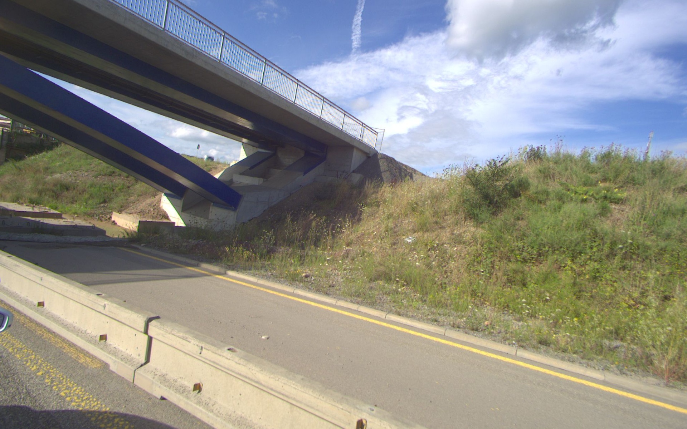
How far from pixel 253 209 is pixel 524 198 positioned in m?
14.8

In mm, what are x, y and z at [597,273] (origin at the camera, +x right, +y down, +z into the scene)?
(5848, 1105, 8180)

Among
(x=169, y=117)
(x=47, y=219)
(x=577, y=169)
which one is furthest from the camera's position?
(x=169, y=117)

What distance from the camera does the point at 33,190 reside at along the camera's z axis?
78.1 ft

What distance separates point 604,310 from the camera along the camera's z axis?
6646mm

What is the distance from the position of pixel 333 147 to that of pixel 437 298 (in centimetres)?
2069

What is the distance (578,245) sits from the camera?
880 cm

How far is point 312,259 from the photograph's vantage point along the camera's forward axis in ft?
35.3

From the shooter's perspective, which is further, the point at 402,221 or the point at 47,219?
the point at 47,219

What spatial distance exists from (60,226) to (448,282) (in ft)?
55.1

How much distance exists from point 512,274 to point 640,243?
2.96 m

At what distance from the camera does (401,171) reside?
89.4 ft

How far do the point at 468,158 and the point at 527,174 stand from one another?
3.31 meters

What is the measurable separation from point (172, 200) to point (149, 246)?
14.5 metres

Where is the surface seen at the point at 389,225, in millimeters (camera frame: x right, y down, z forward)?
(1457, 31, 11521)

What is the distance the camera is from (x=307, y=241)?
13.5m

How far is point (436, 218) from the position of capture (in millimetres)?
12136

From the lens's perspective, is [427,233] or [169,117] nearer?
[427,233]

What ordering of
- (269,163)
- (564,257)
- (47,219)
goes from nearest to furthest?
(564,257)
(47,219)
(269,163)

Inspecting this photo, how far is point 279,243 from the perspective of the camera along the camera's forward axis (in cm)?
1255

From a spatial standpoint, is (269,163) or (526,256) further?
(269,163)

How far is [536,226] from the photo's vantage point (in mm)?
9572

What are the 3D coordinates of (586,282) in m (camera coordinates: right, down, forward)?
(5.27, 1.23, 7.71)
